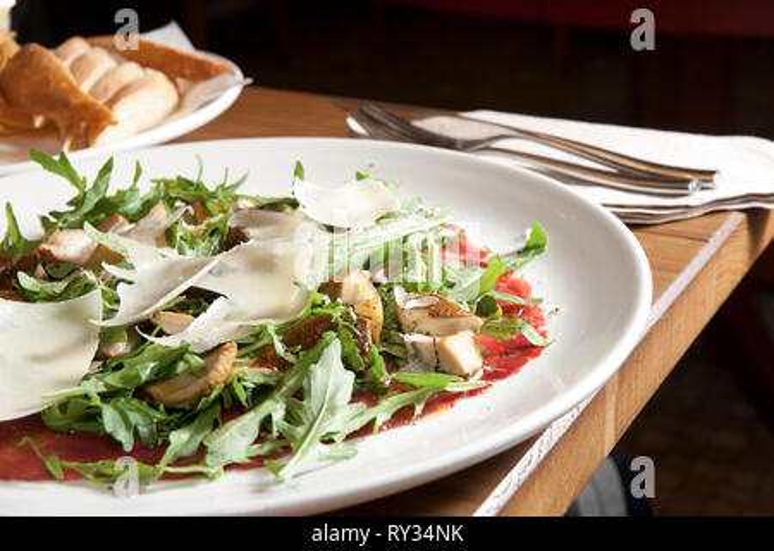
Between the silver fork at (611,159) and the sliced mushroom at (313,334), the one that lies farther from the camera is the silver fork.
